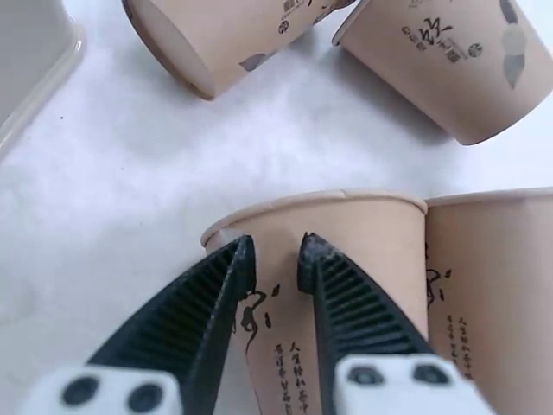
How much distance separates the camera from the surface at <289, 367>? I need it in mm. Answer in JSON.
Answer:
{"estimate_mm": 133}
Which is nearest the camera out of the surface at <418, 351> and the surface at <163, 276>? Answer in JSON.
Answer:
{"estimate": "surface at <418, 351>"}
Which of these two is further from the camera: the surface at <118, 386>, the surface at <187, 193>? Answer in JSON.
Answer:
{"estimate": "surface at <187, 193>"}
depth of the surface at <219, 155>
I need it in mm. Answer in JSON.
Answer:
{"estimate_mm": 191}
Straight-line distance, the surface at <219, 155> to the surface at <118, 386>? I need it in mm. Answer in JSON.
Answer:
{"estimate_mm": 131}
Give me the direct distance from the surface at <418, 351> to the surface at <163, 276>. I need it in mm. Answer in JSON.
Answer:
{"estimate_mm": 121}
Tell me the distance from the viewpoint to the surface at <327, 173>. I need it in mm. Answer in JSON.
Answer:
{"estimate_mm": 198}
